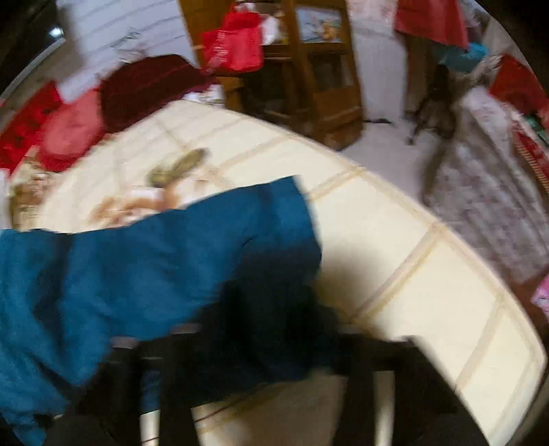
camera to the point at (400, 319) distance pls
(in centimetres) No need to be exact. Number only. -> 11
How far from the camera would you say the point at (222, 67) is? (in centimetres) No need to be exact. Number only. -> 62
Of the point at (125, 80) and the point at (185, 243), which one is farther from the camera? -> point at (125, 80)
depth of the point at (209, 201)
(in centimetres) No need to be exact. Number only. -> 17
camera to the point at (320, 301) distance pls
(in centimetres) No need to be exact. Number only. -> 12
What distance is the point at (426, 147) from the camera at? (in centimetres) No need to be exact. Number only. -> 86
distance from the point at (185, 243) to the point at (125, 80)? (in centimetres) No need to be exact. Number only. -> 91
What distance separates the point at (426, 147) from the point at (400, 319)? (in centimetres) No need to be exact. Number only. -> 125
